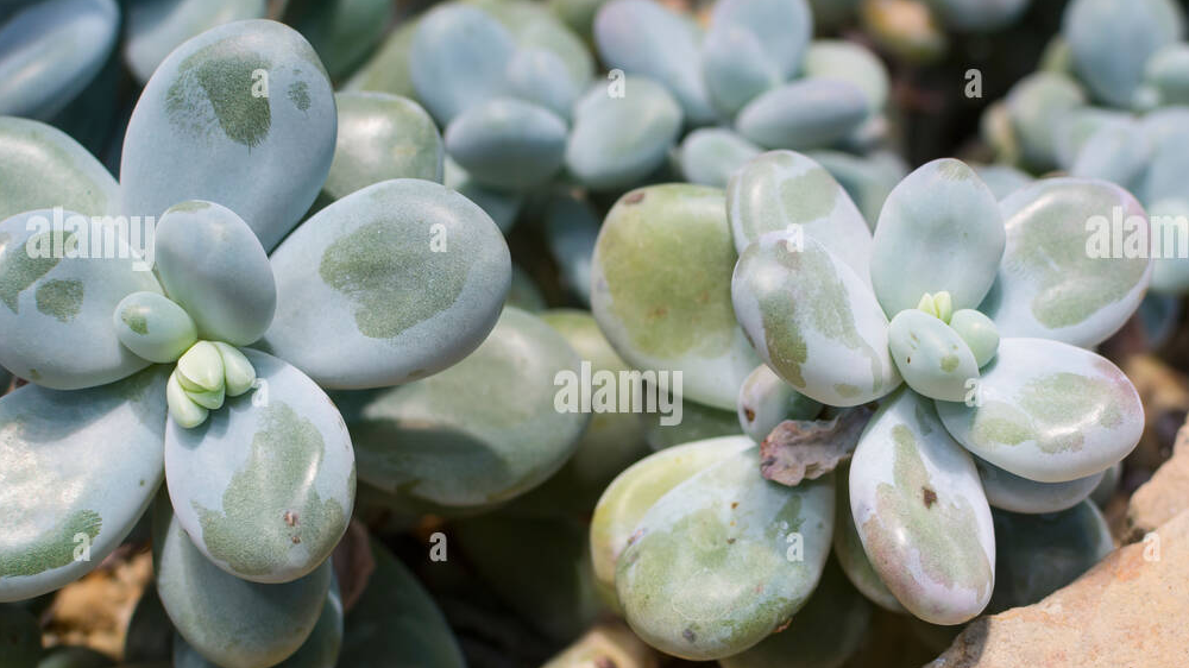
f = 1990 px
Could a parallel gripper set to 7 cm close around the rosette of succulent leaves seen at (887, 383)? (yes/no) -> no
